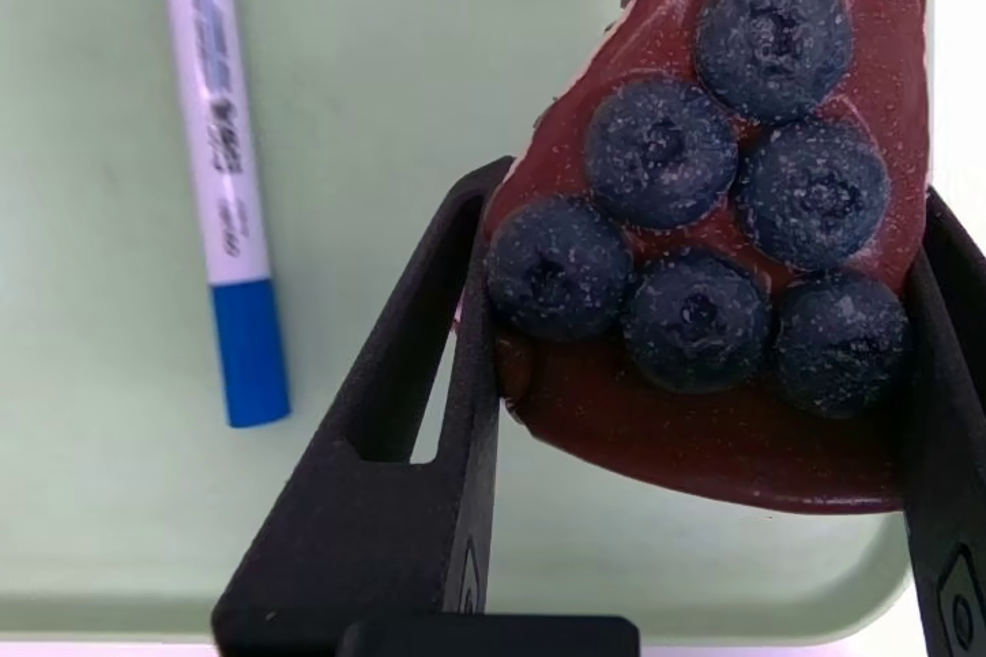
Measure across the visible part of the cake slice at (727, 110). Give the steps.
True span: about 4.4 cm
Edge pixels: (563, 96), (926, 128)
Span in pixels = sqrt((926 - 563)^2 + (128 - 96)^2) = 364 px
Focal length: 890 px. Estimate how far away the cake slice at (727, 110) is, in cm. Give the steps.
Depth = focal length * true span / span in pixels = 890 * 4.4 / 364 = 10.8 cm
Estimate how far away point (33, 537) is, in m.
0.247
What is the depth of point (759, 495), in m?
0.112
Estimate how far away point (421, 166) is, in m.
0.244
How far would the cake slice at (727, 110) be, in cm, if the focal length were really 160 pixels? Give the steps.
Depth = focal length * true span / span in pixels = 160 * 4.4 / 364 = 1.9 cm
